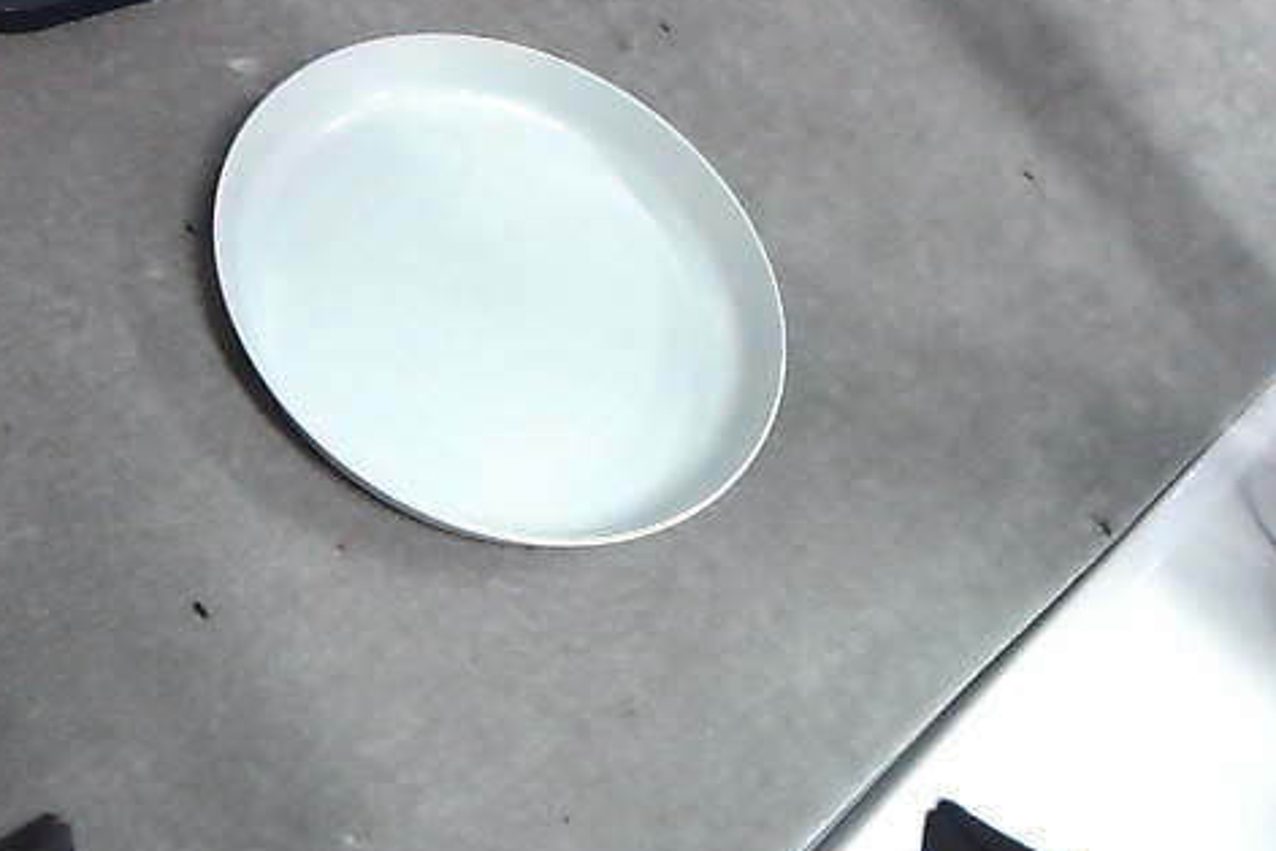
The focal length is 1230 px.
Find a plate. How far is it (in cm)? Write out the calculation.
Pixel: (497, 285)
Edges: (287, 78), (712, 504)
Span in pixels = sqrt((712 - 287)^2 + (504 - 78)^2) = 602 px
Physical span ≈ 18.8 cm
Depth = focal length * physical span / span in pixels = 1230 * 18.8 / 602 = 38.4 cm
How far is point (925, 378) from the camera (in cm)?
45.1
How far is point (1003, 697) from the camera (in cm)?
40.9
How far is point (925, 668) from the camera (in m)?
0.398
